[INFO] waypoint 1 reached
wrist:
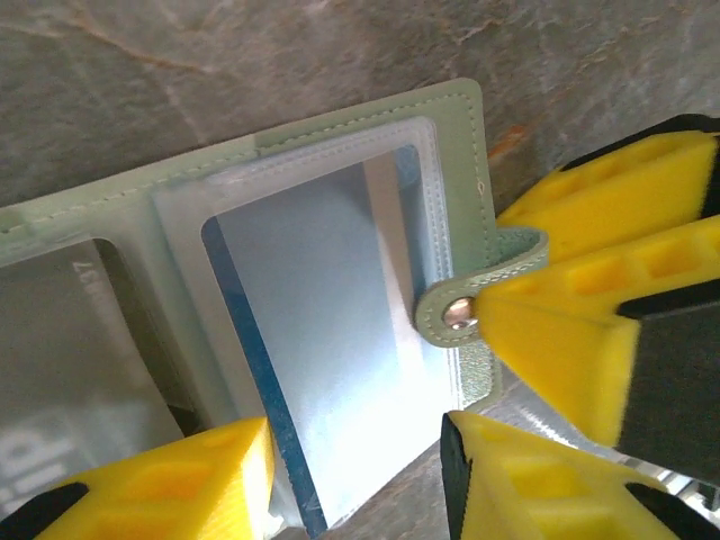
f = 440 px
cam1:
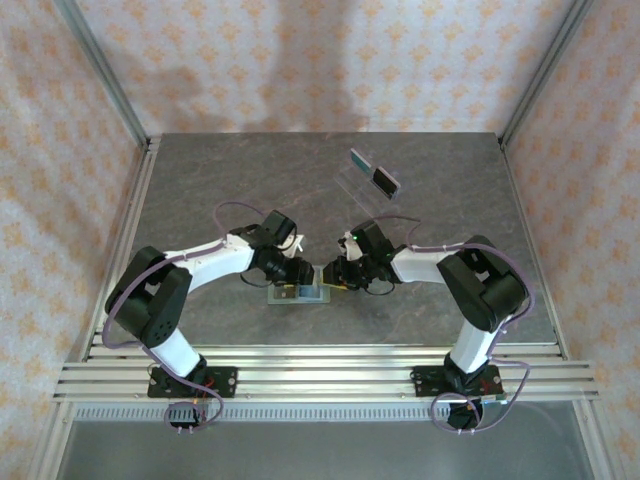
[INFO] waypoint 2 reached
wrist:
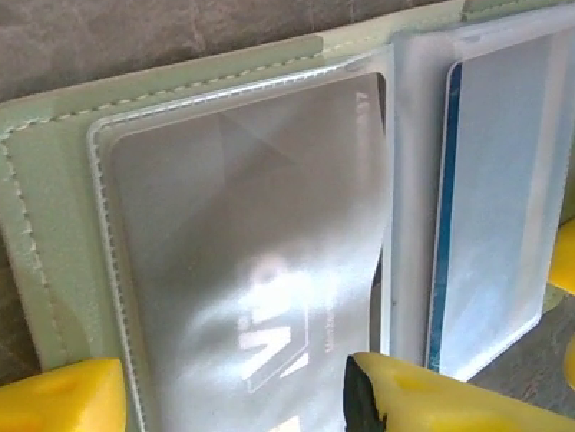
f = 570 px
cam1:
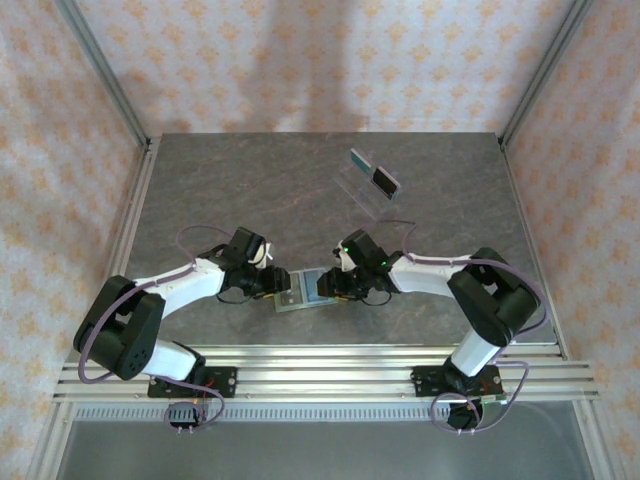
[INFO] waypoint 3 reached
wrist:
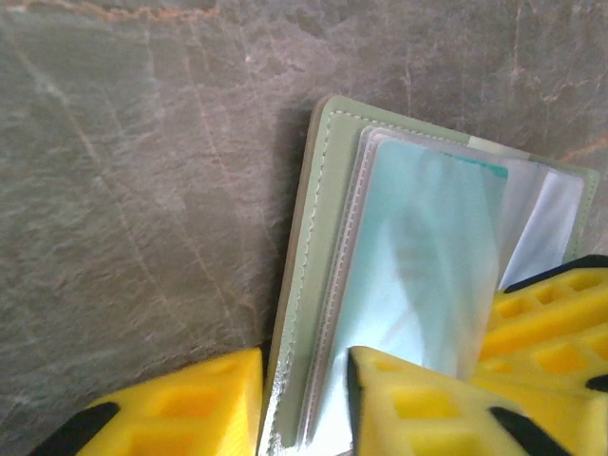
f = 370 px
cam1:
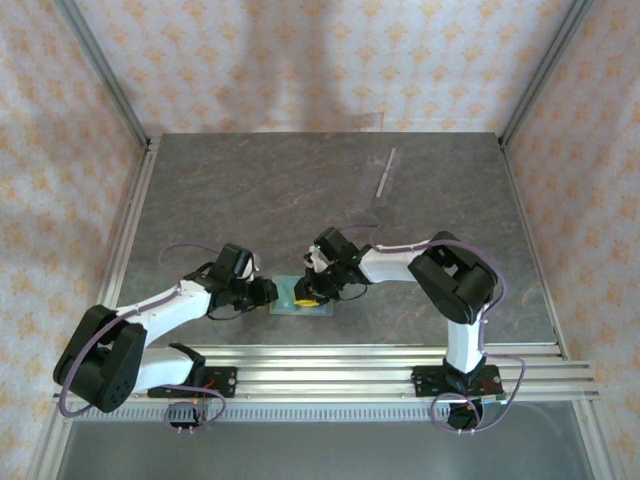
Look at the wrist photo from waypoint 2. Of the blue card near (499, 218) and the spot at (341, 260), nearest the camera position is the spot at (341, 260).
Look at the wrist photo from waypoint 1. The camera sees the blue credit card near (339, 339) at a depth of 4 inches.
